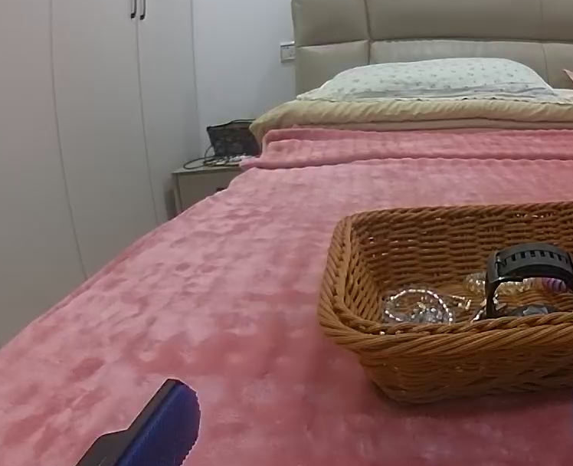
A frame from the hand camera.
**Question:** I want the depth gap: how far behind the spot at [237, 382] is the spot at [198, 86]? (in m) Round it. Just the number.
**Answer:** 1.83

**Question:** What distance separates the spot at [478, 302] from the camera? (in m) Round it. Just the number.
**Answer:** 0.30

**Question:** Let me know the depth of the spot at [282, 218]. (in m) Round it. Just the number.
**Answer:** 0.60

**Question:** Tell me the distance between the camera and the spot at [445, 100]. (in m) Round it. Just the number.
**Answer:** 1.15

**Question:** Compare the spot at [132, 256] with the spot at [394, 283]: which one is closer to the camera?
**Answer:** spot at [394, 283]

